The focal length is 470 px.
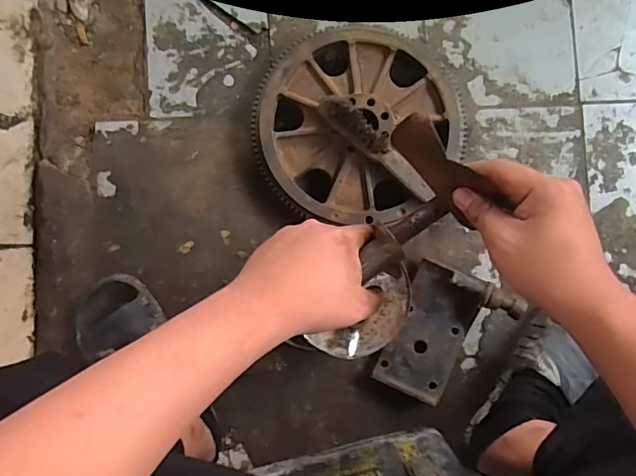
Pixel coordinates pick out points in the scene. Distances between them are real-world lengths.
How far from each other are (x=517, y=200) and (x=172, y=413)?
26.3 cm

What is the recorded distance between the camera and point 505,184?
1.069ft

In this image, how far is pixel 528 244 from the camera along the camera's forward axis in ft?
0.993

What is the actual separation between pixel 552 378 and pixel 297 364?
1.214 ft

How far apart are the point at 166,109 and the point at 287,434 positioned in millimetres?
524

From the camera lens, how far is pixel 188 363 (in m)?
0.292

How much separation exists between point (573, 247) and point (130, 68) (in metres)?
0.673

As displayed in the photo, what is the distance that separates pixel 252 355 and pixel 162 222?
45.5 centimetres

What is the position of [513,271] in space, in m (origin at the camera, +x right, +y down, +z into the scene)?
(0.133, 0.023, 0.311)

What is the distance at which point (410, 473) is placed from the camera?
56.8 cm

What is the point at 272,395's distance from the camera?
27.74 inches

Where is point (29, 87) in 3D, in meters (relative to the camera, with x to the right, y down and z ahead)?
(-0.424, -0.223, 0.722)

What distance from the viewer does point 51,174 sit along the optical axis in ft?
2.312

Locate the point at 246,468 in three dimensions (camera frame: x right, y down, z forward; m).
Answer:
(-0.105, 0.344, 0.708)

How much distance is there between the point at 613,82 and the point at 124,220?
79.1cm

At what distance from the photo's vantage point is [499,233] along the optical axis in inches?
12.58

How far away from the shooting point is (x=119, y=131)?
71.8 centimetres

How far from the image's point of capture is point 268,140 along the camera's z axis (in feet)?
2.237
